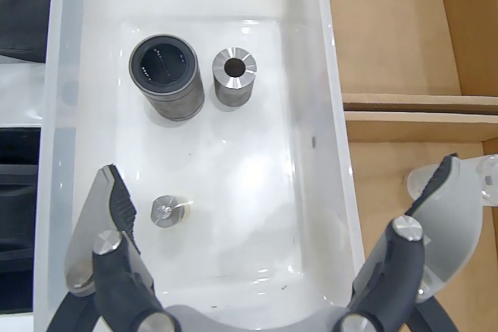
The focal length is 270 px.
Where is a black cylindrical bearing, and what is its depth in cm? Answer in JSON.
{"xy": [163, 65], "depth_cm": 23.7}
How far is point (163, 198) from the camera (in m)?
0.211
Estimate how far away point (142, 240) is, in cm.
24.6
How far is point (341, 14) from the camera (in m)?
0.311
